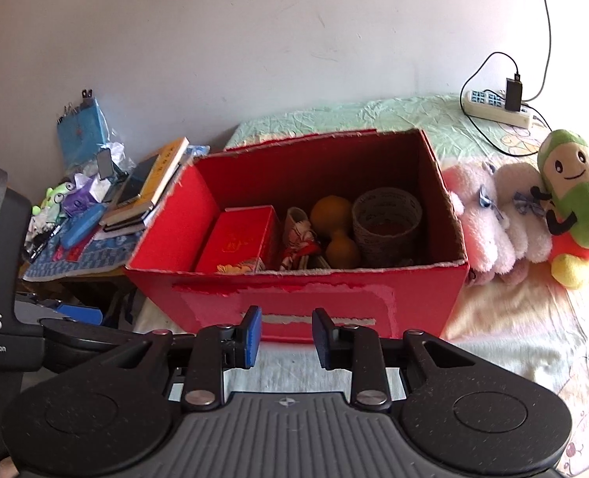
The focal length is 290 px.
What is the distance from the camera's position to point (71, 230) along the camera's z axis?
0.513 meters

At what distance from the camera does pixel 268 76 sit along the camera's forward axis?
55.9cm

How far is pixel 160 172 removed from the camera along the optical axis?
516mm

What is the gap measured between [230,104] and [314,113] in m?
0.197

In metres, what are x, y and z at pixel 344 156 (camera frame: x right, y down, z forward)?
(0.051, -0.085, 0.288)

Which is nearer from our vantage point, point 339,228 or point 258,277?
point 258,277

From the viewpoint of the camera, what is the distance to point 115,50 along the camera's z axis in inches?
19.35

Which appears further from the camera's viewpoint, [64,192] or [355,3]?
[64,192]

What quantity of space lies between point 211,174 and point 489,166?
1.087 ft

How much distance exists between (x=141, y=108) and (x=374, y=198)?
0.635 m

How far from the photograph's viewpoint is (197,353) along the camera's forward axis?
0.072m

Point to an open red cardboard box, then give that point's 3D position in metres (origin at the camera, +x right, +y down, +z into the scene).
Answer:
[299,288], at (0.003, 0.031, 0.182)

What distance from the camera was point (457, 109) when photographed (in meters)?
0.479

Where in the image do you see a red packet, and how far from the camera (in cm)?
(236, 239), 31.5 cm

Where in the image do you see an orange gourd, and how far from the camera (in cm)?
(336, 229), 29.8 cm

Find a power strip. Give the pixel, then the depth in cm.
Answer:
(497,106), 41.5 cm

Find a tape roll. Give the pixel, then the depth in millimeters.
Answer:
(387,219), 323 millimeters

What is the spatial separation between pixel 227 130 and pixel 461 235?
2.047ft

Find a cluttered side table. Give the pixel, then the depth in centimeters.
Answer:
(79, 257), 46.8 centimeters

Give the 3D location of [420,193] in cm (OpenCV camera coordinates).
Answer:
(13.1, -4.7, 28.0)

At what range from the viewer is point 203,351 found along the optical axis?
7.4cm

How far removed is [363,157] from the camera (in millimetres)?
285

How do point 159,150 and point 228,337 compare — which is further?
point 159,150
